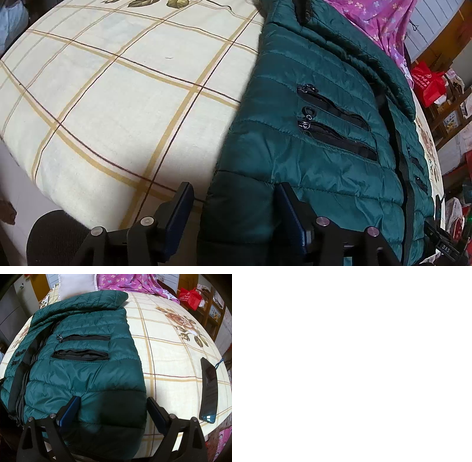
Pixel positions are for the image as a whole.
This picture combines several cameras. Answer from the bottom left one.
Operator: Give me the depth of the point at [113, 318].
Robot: 18.6 centimetres.
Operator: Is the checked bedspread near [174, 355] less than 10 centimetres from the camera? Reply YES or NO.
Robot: NO.
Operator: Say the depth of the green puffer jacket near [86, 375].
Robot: 11.4 centimetres.
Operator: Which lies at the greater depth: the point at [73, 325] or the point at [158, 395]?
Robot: The point at [73, 325].
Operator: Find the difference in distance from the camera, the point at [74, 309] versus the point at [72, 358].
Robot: 8.4 centimetres.
